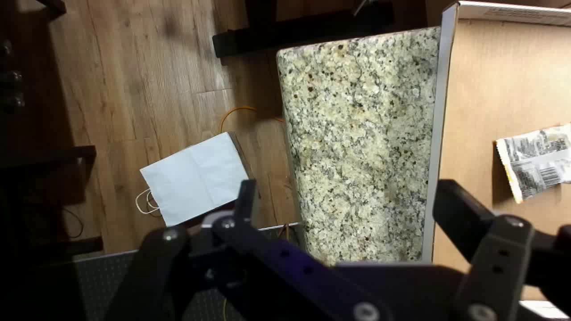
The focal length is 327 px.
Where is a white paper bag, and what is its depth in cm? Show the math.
Position in the image: (196, 178)
Edge pixels: (154, 198), (243, 161)
Size in pixels = sqrt((243 - 154)^2 + (198 - 161)^2) = 96 px
Real size: about 35.6 cm
Distance = focal length * real size / size in pixels = 327 * 35.6 / 96 = 121.3 cm
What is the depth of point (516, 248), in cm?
9.6
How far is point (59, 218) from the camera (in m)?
1.312
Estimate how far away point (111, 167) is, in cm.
130.6
